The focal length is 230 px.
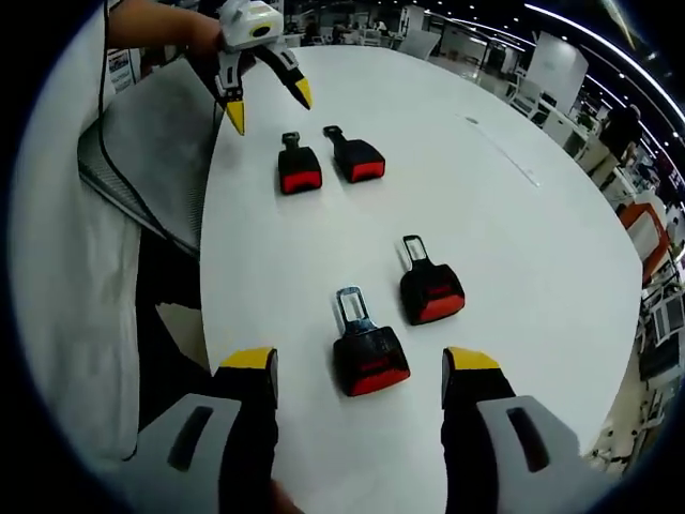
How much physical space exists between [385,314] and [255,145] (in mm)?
341

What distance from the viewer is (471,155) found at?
371 mm

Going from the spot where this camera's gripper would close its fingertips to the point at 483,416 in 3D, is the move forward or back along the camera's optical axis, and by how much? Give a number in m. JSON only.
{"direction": "back", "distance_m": 0.073}

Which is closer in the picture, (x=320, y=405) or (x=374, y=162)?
(x=320, y=405)

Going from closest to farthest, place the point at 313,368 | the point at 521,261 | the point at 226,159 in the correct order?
the point at 313,368 → the point at 521,261 → the point at 226,159

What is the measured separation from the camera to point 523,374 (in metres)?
0.172

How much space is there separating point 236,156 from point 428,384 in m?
0.404

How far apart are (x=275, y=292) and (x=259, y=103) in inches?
19.70

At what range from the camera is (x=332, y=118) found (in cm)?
39.3

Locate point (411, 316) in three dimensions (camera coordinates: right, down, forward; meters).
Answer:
(0.055, 0.051, 0.189)

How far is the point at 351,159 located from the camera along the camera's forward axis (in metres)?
0.269

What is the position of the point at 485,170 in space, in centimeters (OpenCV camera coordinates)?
(26.4, -16.8, 35.7)

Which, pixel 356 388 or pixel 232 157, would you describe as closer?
pixel 356 388

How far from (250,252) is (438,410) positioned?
0.784ft

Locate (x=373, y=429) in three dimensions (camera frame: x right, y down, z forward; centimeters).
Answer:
(2.0, 13.9, 14.5)

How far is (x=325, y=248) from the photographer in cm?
23.4

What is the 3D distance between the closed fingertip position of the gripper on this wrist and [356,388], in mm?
37

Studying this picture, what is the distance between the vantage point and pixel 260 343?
0.175 meters

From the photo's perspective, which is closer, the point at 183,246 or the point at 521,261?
the point at 183,246

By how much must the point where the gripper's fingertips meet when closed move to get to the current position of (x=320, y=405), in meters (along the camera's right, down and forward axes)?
(-0.026, 0.056, 0.028)

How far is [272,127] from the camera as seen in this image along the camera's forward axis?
1.202 feet

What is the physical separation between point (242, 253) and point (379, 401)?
0.638 feet

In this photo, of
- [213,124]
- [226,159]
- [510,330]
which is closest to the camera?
[510,330]

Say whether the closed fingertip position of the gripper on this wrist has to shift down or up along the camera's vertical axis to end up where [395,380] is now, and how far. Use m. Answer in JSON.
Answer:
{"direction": "down", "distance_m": 0.031}

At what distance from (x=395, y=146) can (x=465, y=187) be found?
13.8cm

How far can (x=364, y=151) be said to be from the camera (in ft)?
0.918

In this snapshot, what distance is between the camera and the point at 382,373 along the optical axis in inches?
5.79
